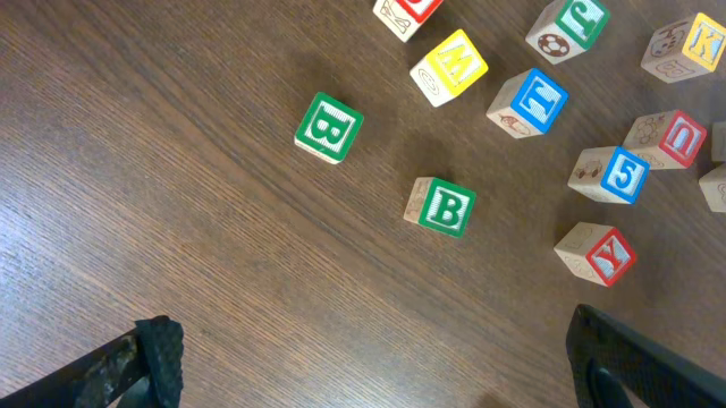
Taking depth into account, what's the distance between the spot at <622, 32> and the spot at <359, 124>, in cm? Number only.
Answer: 22
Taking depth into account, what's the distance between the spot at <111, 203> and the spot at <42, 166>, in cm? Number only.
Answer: 4
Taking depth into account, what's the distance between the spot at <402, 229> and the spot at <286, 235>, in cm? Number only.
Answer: 8
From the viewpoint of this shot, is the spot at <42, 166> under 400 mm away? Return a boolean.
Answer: True
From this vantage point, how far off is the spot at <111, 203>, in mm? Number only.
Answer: 216
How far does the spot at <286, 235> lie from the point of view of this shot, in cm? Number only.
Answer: 23
